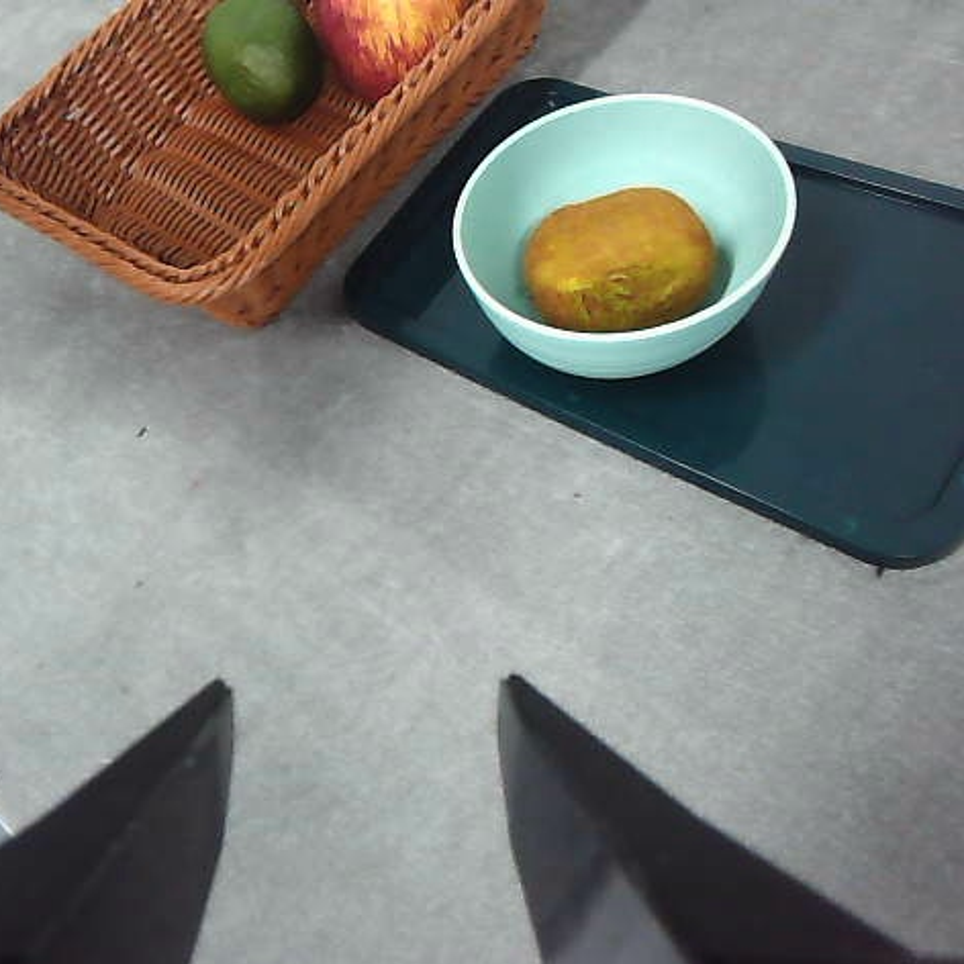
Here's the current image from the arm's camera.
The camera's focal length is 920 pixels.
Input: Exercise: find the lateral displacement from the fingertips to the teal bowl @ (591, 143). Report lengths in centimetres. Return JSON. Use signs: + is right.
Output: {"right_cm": 9.3}
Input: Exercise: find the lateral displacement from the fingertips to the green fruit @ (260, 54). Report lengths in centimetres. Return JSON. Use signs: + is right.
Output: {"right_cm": -4.9}
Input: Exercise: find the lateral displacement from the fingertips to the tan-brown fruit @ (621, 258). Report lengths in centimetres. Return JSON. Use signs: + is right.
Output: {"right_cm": 9.6}
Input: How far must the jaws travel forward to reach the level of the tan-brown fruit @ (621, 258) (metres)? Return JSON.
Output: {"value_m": 0.243}
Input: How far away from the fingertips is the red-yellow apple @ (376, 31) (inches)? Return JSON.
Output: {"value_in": 15.0}
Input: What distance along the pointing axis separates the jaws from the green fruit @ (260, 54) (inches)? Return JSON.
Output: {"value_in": 15.5}
